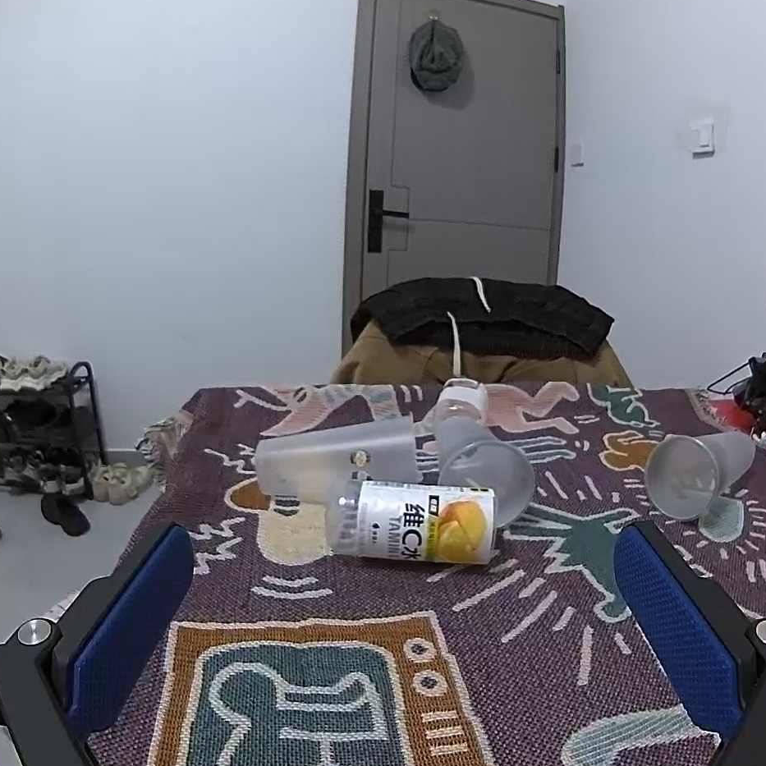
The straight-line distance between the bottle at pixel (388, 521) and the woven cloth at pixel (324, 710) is 15 cm.
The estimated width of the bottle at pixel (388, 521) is 6 cm.
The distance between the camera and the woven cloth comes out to 24 cm.
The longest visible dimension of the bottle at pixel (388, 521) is 13 cm.
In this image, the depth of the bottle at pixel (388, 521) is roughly 37 cm.
